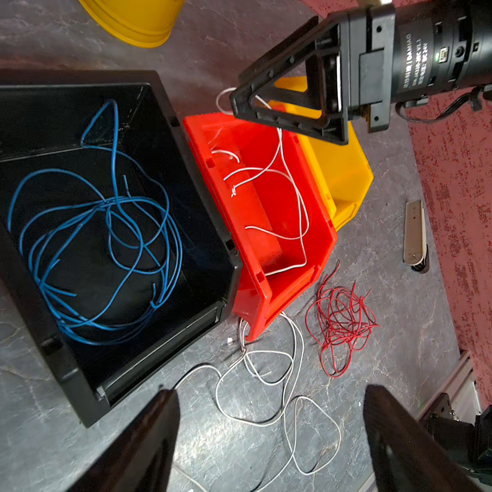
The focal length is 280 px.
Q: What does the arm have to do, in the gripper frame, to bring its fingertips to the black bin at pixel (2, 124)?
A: left by 15 centimeters, then up by 7 centimeters, then forward by 11 centimeters
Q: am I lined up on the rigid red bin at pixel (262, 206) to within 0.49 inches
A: no
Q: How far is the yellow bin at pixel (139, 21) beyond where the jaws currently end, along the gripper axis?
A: 24 centimeters
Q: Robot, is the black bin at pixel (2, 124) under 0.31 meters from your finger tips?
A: yes
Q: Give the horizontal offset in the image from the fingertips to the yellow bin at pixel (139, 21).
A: left by 12 centimeters
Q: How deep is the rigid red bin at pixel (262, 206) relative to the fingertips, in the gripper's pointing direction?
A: 25 centimeters
